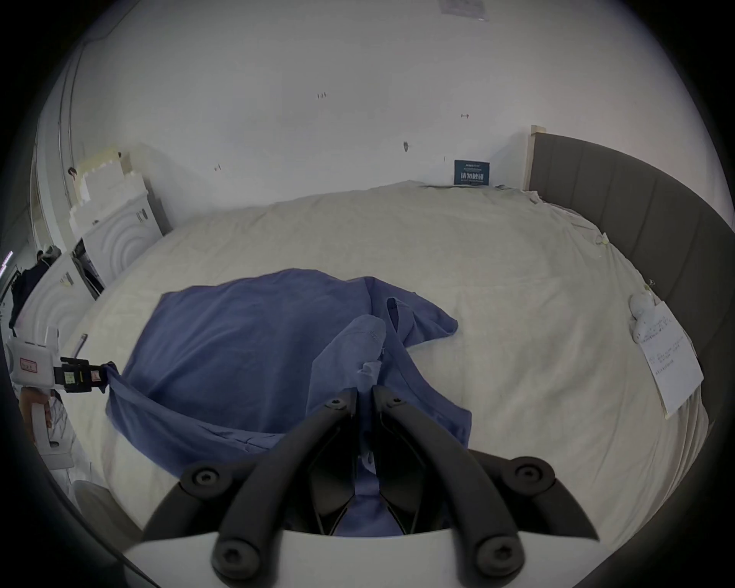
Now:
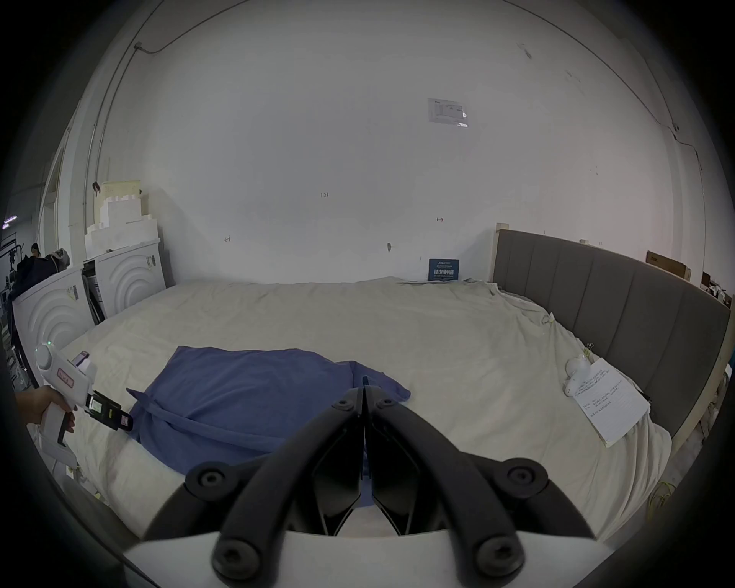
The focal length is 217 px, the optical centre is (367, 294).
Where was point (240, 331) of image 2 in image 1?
[229, 259]
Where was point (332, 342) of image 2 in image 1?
[341, 254]
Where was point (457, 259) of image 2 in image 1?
[487, 162]
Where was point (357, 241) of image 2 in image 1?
[366, 142]
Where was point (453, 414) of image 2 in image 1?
[518, 357]
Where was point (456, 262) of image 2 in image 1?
[486, 165]
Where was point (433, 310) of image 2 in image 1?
[468, 213]
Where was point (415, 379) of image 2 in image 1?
[460, 302]
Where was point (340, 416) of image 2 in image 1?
on the gripper
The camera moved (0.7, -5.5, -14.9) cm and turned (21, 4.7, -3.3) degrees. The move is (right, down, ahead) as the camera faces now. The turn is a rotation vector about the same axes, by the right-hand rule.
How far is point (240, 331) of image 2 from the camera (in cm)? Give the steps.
In image 1: (229, 259)
Lens distortion: too large to triangulate
Estimated depth ≈ 60.9 cm
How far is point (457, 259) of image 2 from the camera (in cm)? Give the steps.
In image 1: (487, 162)
Lens distortion: too large to triangulate
Estimated depth ≈ 116.1 cm
